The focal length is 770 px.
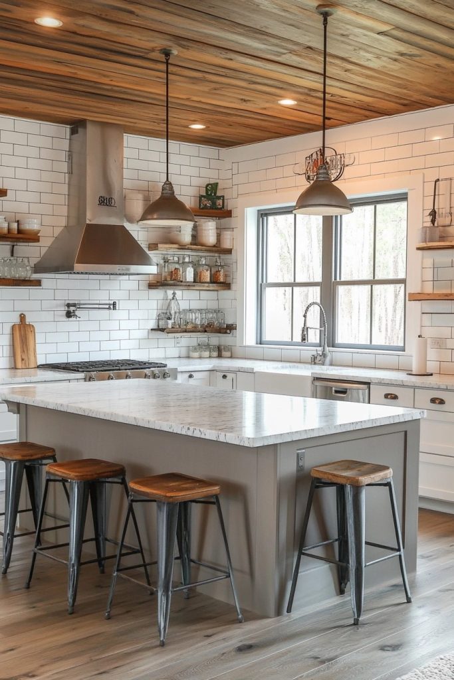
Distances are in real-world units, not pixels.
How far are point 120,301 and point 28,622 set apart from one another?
159 inches

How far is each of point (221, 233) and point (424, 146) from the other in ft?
7.93

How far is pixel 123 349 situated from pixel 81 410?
129 inches

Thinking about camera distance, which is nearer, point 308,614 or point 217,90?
point 308,614

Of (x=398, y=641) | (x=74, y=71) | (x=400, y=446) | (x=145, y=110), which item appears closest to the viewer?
(x=398, y=641)

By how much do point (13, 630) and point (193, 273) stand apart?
466 cm

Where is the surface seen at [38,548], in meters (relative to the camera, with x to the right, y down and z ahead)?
(-0.96, 1.07, 3.92)

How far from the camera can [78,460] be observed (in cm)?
401

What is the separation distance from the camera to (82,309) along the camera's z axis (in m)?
6.79

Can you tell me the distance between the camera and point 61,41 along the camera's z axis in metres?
4.48

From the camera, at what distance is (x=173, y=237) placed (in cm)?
737

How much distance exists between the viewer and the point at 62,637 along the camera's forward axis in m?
3.26

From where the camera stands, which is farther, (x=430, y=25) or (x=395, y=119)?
(x=395, y=119)

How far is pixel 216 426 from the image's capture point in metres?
3.38

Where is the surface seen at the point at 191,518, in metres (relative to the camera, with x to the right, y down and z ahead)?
(-0.18, 0.90, 3.86)

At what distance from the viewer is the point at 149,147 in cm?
723

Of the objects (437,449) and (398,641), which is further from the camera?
(437,449)

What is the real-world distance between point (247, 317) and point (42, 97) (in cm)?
296

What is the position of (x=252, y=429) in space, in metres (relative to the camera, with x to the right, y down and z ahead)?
(0.11, 0.39, 3.33)

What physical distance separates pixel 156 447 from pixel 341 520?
1.02 meters

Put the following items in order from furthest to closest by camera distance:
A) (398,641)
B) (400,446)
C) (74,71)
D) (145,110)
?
(145,110) > (74,71) > (400,446) > (398,641)

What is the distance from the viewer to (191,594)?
3764 mm

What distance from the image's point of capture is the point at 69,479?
12.1ft
